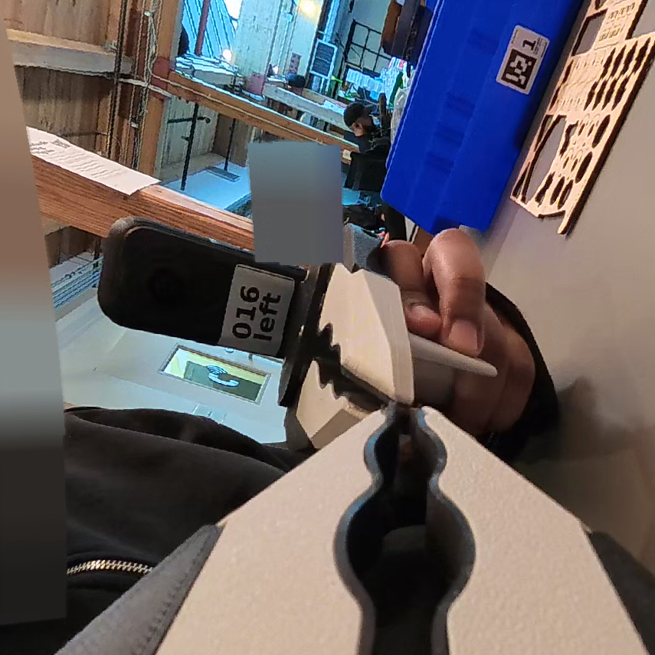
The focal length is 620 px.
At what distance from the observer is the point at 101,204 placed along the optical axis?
2.157 meters

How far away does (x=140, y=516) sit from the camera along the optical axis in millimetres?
335

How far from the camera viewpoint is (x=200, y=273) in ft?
0.939

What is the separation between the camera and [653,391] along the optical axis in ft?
0.678

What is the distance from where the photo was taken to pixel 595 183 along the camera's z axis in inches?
13.70

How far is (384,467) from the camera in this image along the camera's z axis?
116 millimetres

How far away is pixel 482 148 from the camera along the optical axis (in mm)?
567

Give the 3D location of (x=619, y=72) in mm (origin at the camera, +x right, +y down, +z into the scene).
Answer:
(166, -136, 369)

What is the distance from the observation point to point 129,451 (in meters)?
0.381

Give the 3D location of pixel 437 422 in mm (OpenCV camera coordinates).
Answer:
(22, 20, 121)

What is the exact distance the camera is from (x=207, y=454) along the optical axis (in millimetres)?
382
